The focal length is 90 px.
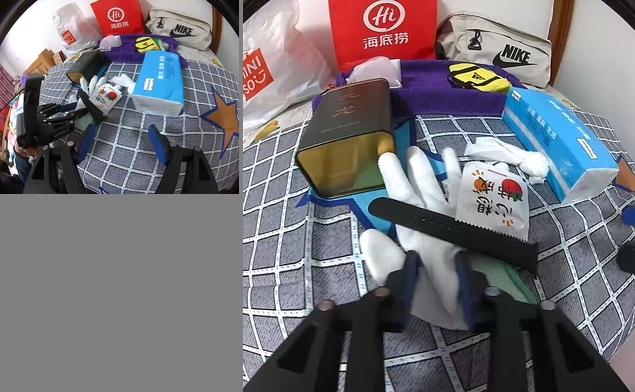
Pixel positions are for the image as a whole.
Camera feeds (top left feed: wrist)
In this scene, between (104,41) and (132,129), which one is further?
(104,41)

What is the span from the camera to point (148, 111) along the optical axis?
0.575 ft

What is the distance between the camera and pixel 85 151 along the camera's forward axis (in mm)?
71

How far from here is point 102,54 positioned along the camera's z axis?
0.934ft

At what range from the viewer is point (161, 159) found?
6.7cm

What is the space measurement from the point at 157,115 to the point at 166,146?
107 millimetres

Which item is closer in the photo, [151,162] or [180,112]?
[151,162]

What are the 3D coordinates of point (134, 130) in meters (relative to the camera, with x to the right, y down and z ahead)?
(0.025, 0.056, 0.169)

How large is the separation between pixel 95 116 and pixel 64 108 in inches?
3.35

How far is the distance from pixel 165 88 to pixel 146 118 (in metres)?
0.070

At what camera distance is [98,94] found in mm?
220

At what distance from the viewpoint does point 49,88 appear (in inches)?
13.52

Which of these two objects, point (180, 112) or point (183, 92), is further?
point (180, 112)

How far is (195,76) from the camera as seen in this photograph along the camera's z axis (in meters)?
0.193

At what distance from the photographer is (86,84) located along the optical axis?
0.242 metres

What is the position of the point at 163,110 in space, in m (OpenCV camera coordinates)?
(0.075, 0.016, 0.151)

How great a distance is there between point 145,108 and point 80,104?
0.157 m
